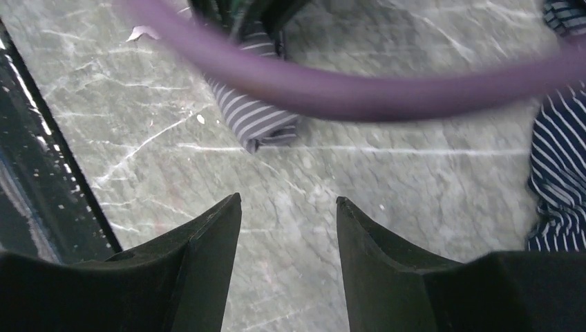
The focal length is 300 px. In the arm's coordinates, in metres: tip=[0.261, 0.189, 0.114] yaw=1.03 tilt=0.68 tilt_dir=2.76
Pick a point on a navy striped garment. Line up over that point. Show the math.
Navy striped garment: at (556, 181)
Going straight down, the gripper lands at: (308, 161)
Gap right in the image: about 0.187 m
Gap up in the image: about -0.008 m
Image right, in the arm's axes = (cos(yaw), sin(yaw)) = (cos(1.03), sin(1.03)) = (0.515, 0.857)
Image up, in the arm's axes = (-sin(yaw), cos(yaw)) = (-0.857, 0.515)
Move = gap right * image right + gap up * image up = 0.187 * (0.515, 0.857) + (-0.008) * (-0.857, 0.515) = (0.103, 0.156) m
Goal = tip + move = (0.261, 0.189) + (0.103, 0.156) = (0.364, 0.345) m
Length of the move = sqrt(0.103^2 + 0.156^2) = 0.187 m
Lined up before the move (within 0.02 m)? 0.187 >= 0.02, so no
